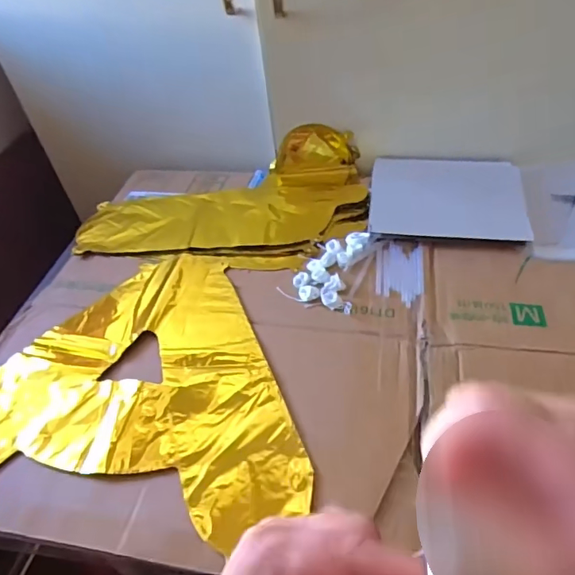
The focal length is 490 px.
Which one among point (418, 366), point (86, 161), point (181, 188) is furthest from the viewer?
point (86, 161)

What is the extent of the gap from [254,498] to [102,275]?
0.374 meters

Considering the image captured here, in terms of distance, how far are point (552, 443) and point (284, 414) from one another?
1.030ft

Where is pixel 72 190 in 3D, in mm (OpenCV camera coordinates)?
(-454, -206, 1029)

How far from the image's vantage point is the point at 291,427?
17.73 inches

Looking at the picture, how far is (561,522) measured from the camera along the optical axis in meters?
0.166

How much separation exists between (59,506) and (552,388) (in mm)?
465

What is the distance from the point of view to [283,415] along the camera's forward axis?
460mm

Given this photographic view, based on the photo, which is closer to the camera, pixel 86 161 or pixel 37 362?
pixel 37 362

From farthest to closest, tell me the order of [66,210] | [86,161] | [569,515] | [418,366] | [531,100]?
[66,210], [86,161], [531,100], [418,366], [569,515]

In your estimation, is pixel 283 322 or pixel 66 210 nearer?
pixel 283 322

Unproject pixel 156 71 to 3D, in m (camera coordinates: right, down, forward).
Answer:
(-0.274, -0.452, 1.017)

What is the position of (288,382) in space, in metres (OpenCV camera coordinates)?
(0.001, 0.095, 0.484)

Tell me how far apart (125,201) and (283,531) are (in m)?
0.660

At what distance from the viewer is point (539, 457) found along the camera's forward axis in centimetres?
17.0

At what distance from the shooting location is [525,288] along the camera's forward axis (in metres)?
0.554

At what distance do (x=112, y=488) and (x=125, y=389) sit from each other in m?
0.098

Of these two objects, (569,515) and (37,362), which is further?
(37,362)

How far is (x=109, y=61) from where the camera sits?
3.161 ft

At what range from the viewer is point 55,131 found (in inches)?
37.90

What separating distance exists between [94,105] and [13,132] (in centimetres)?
45.0

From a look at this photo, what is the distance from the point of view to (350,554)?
19.5 cm

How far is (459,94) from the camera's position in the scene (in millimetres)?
706
